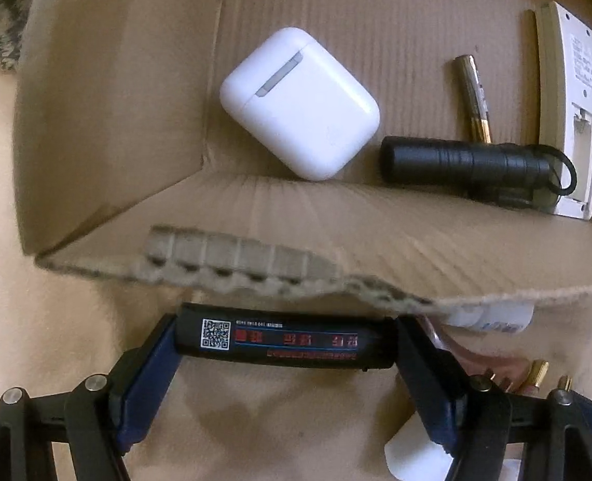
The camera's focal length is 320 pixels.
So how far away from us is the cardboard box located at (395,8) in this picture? approximately 11.0 cm
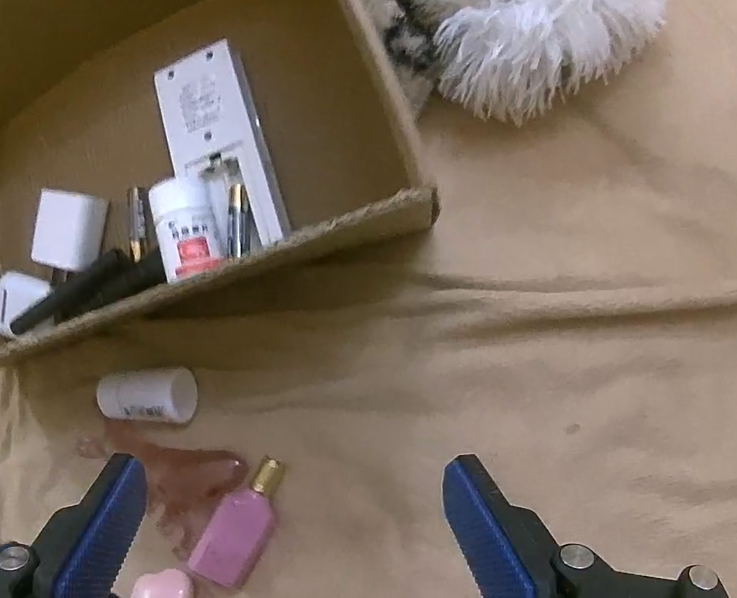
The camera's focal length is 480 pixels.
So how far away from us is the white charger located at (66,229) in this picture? approximately 22.1 cm
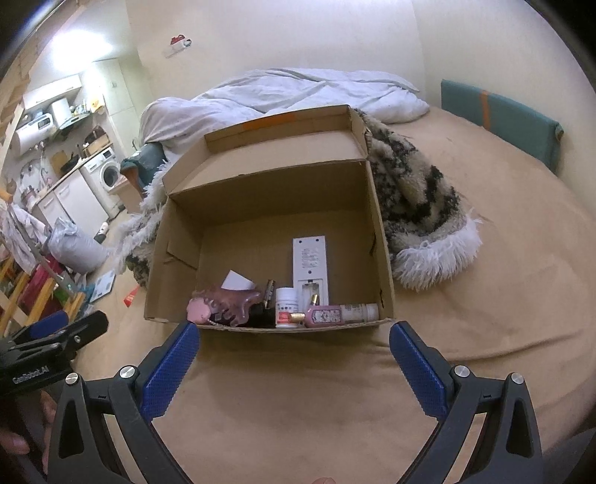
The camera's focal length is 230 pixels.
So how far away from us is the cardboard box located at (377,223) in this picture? approximately 22.7 cm
